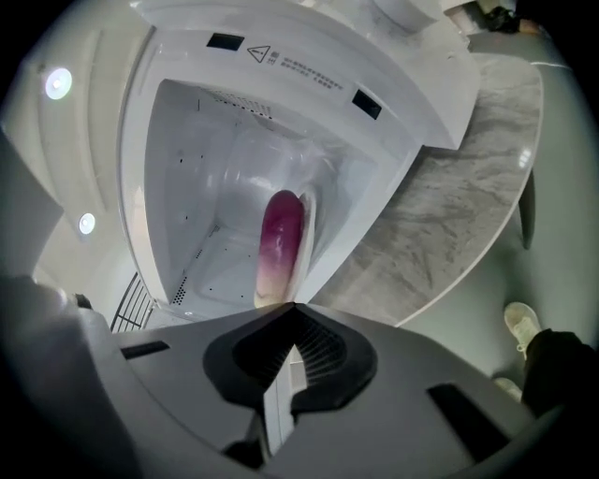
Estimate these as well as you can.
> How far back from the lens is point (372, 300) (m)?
0.13 metres
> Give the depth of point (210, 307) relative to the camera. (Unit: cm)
20 centimetres
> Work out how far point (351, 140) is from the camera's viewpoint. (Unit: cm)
8 centimetres
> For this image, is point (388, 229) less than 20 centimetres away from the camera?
yes
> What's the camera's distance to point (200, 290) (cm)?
22 centimetres
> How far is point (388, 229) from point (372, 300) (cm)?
7 centimetres
